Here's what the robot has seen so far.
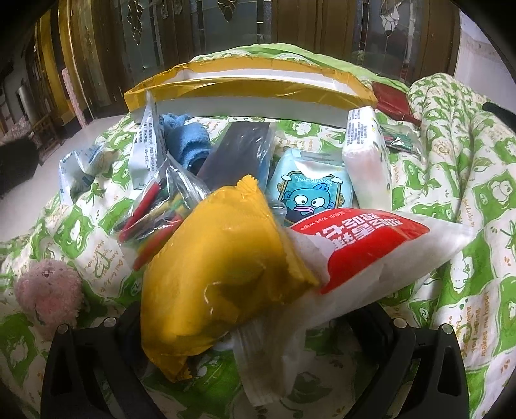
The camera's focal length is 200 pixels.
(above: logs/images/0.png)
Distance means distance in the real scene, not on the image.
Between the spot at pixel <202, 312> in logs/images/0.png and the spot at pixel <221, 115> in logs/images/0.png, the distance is twenty centimetres.
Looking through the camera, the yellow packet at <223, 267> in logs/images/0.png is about six centimetres away.
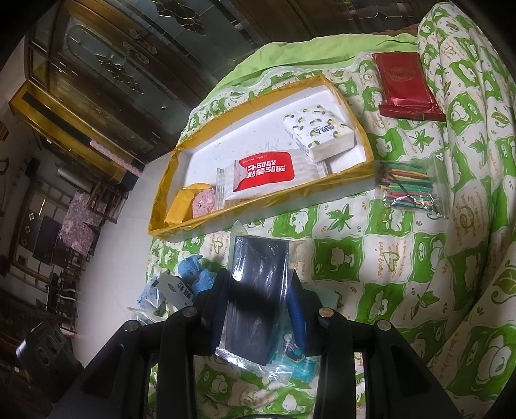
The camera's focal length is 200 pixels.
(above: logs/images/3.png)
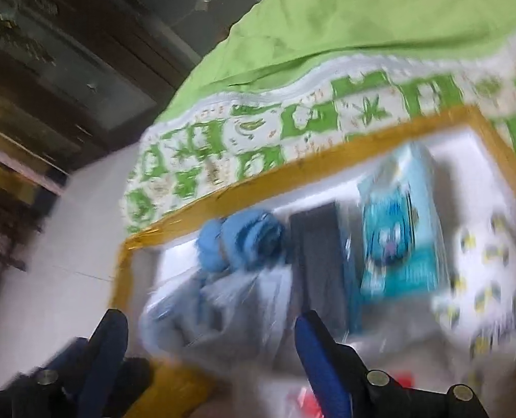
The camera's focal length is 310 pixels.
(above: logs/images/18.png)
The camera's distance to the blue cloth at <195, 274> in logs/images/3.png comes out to twenty centimetres.
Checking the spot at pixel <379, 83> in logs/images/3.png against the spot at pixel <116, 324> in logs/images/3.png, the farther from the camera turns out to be the spot at pixel <116, 324> in logs/images/3.png.
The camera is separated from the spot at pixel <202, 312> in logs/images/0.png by five centimetres.
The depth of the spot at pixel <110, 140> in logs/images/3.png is one hundred eighty-nine centimetres.
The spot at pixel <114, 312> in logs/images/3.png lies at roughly one hundred forty-eight centimetres from the camera.
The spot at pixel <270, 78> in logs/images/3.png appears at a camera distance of twenty-eight centimetres.
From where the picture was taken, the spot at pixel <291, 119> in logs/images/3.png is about twenty centimetres away.
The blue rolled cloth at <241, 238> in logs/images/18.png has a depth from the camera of nineteen centimetres.
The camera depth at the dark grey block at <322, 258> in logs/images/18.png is seventeen centimetres.
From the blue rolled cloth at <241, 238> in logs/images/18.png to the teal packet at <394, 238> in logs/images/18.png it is nine centimetres.
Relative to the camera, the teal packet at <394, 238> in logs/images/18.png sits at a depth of fourteen centimetres.
